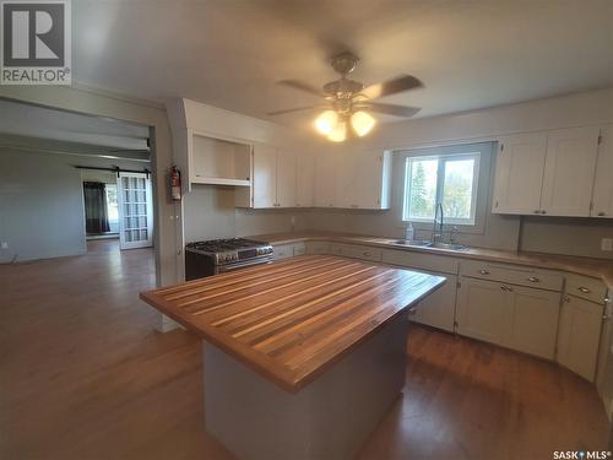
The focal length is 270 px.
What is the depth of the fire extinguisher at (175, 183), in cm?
283.0
